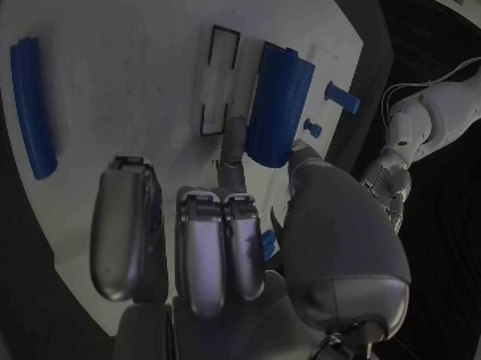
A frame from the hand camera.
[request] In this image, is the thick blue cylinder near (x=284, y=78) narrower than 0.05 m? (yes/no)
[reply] Yes.
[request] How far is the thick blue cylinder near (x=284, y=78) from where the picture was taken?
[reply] The depth is 3.8 in.
